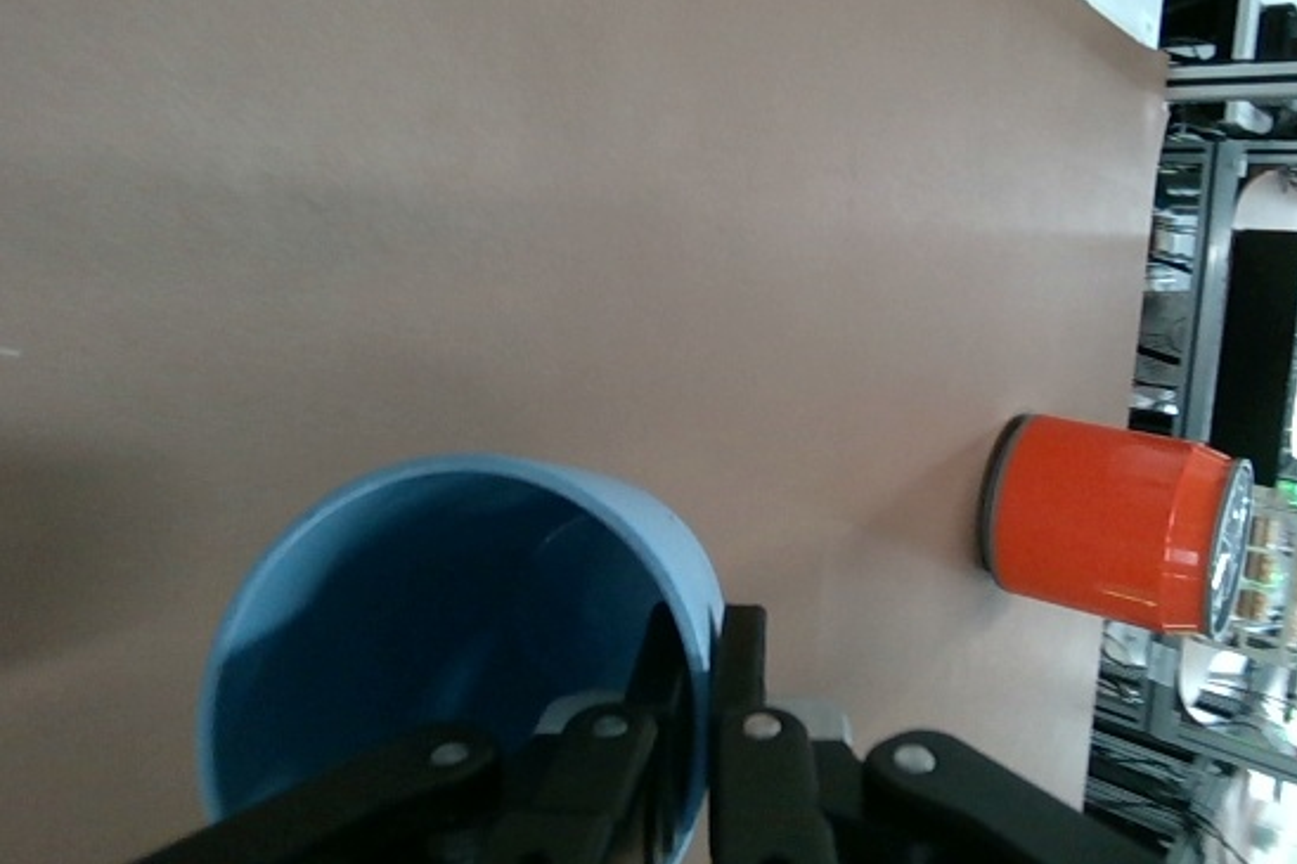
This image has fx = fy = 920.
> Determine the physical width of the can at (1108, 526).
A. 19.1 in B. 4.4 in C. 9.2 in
C
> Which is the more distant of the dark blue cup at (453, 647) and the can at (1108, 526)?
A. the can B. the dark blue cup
A
